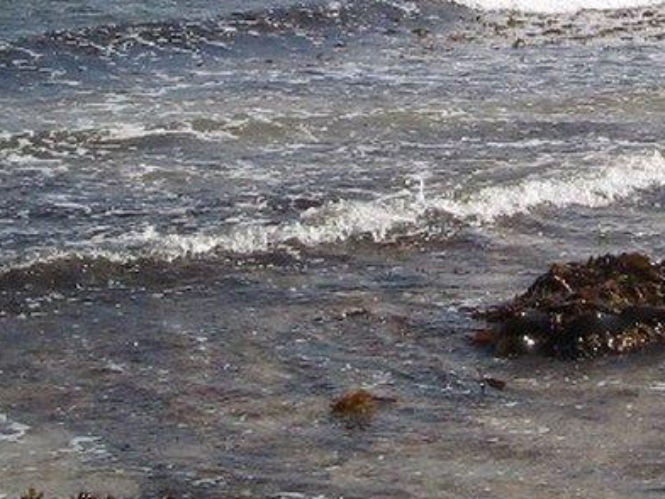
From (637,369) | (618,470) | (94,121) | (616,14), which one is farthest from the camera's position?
(616,14)

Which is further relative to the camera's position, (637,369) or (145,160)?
(145,160)

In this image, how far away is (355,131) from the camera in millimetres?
12561

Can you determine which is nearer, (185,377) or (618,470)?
(618,470)

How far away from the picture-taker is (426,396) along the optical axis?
22.7 ft

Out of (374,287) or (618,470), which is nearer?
(618,470)

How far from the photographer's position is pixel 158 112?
13.6m

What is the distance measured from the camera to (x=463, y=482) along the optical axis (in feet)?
19.5

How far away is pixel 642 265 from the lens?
7.95m

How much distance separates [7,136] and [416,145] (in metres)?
3.36

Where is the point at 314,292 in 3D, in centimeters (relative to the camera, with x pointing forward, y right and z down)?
(849, -9, 24)

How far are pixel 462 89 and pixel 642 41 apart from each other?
3.72m

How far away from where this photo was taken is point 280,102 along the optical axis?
14.0 metres

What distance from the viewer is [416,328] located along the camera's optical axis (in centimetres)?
782

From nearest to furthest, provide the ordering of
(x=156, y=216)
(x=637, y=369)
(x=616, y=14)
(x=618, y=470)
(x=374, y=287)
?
(x=618, y=470) → (x=637, y=369) → (x=374, y=287) → (x=156, y=216) → (x=616, y=14)

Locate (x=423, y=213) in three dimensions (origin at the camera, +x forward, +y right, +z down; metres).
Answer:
(9.84, 0.58, -0.23)

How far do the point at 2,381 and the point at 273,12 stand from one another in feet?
39.8

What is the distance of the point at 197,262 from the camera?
9.13 meters

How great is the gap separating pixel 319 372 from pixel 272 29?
11.3 meters

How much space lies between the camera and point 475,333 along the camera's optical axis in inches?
300

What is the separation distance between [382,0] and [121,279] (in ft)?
38.6

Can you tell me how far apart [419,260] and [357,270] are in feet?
1.30

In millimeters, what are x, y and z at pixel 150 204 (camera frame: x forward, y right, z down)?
(10477, -1213, -304)
